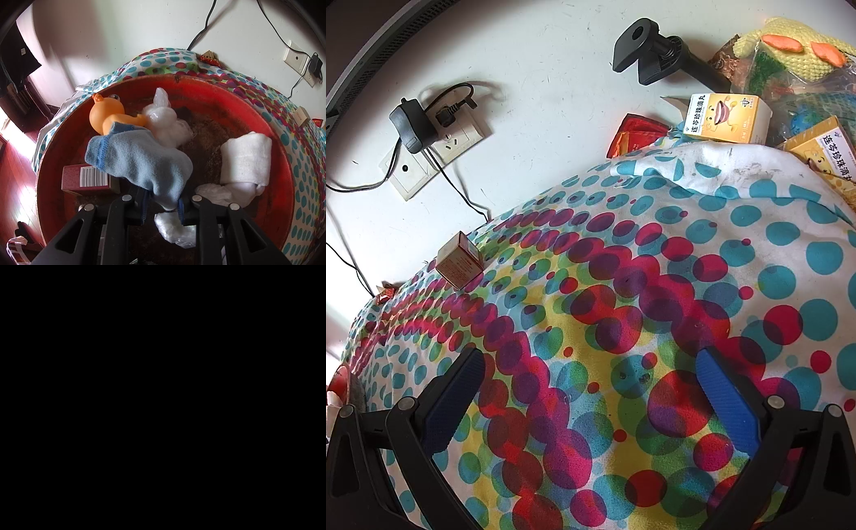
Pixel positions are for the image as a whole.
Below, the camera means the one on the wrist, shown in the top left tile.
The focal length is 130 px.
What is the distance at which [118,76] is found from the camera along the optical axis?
0.23m

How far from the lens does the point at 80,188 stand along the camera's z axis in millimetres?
99

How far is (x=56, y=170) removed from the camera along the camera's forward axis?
122 millimetres

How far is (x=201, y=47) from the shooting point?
28.4 cm

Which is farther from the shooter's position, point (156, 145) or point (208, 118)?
point (208, 118)

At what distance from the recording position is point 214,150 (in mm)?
156

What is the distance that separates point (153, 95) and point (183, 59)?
15.1 cm

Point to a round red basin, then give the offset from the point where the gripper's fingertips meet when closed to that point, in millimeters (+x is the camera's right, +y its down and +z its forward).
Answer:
(220,92), offset (94, -112, 41)

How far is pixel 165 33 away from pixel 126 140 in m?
0.38

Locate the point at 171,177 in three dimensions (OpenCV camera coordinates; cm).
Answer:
(0.7, 2.6, 8.4)

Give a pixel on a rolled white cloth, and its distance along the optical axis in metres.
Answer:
(246, 161), 0.094 metres

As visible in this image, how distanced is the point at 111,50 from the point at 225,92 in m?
0.46

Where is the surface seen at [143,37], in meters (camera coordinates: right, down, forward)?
(-0.057, -0.341, 0.308)

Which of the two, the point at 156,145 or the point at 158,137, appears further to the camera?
the point at 158,137

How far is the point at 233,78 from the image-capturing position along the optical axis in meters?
0.26

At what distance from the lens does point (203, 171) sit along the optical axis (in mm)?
142

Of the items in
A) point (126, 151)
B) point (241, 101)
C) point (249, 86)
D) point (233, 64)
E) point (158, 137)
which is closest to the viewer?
point (126, 151)

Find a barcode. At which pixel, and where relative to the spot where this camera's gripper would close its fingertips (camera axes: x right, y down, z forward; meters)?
(86, 179), offset (-0.074, 0.004, -0.027)

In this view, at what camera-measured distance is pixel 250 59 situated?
0.787ft

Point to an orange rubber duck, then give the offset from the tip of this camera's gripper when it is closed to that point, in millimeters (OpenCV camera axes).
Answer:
(108, 118), offset (-56, -59, -5)

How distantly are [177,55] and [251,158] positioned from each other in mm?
297

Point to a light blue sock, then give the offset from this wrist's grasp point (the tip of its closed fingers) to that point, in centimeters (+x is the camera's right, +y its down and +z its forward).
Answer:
[140,161], offset (-1.3, -2.1, -4.7)
